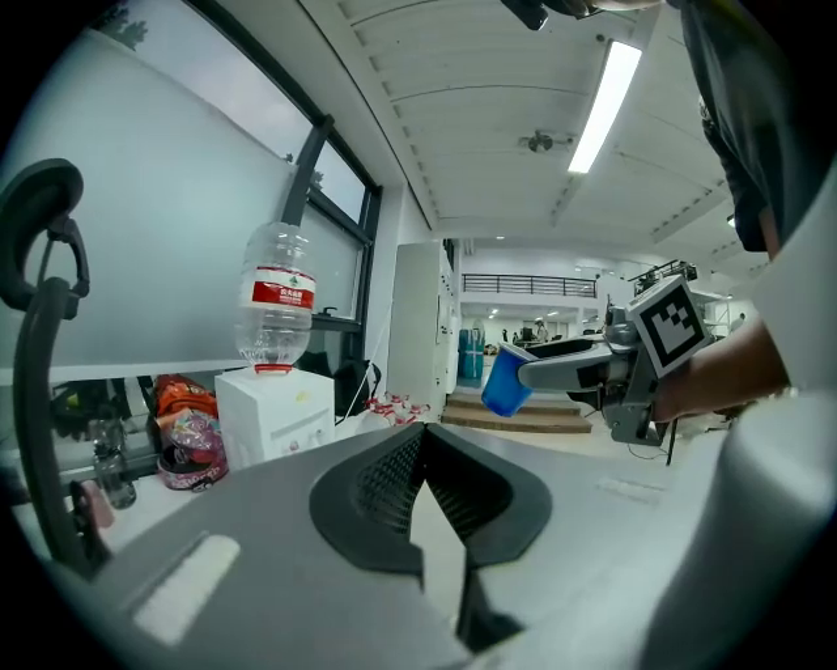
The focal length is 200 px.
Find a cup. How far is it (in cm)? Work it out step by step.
Pixel: (506, 384)
Endpoints: (490, 374), (530, 394)
Apparent size = √((530 − 490)² + (394 − 374)²) = 45 px
Real size ≈ 5.0 cm
Depth = focal length × real size ÷ apparent size = 200 × 5.0 ÷ 45 = 22.2 cm
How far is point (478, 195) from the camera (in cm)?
213.6
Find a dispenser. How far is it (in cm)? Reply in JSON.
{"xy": [273, 412], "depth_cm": 39.1}
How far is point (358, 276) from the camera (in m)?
1.669
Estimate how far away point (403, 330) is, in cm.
161.5
